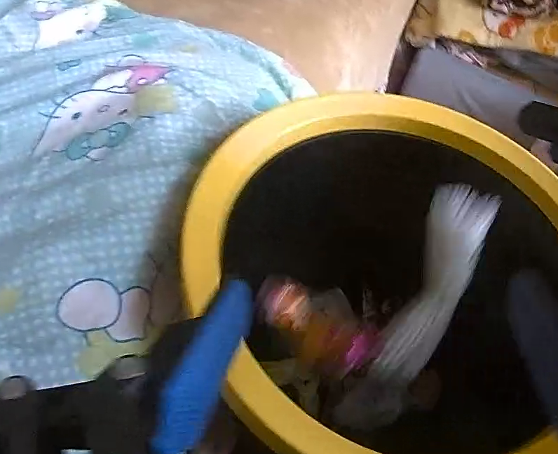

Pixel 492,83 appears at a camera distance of 0.817m.
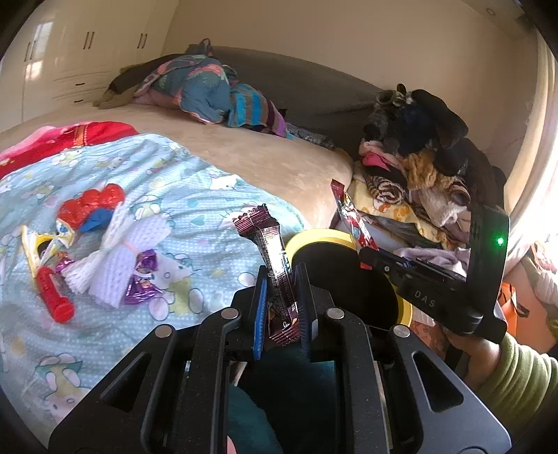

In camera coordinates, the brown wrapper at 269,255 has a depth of 0.109m.
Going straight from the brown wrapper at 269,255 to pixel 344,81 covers 1.761m.
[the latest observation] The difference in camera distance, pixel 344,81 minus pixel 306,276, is 1.260m.
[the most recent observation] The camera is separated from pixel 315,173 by 0.830m.
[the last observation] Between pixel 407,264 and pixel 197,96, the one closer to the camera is pixel 407,264.
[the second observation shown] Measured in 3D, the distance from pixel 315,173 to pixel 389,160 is 0.463m.
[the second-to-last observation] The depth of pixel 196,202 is 0.213m.
